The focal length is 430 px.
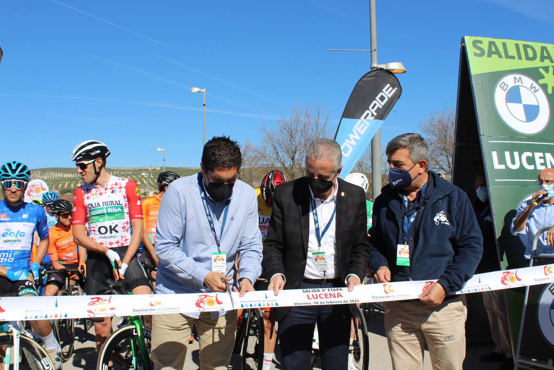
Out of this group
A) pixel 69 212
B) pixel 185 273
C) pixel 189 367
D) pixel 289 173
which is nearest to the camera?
pixel 185 273

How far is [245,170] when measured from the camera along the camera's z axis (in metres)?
35.3

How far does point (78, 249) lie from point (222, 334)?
3.49 meters

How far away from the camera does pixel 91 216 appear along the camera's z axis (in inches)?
167

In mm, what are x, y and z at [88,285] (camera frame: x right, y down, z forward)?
(-1869, 993, 4219)

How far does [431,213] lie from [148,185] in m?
75.5

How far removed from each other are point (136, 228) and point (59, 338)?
8.01 ft

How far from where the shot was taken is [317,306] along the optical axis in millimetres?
3082

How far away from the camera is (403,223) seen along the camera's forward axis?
3113mm

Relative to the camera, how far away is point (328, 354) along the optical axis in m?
3.12

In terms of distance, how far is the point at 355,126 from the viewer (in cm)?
643

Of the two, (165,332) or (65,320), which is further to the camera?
(65,320)

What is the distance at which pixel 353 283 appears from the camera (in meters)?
2.99

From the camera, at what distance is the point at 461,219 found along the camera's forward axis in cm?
300

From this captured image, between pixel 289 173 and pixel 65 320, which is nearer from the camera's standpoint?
pixel 65 320

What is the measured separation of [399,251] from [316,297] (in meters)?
0.68

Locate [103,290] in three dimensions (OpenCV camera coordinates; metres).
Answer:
(-1.70, 1.03, 4.17)

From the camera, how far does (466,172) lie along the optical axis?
20.3 ft

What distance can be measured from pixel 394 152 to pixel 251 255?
1285mm

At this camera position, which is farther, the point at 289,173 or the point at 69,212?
the point at 289,173

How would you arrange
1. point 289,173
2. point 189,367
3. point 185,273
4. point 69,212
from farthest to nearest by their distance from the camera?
point 289,173 > point 69,212 > point 189,367 > point 185,273

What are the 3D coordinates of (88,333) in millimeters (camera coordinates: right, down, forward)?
(-2873, 2264, 6484)

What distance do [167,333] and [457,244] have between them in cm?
213
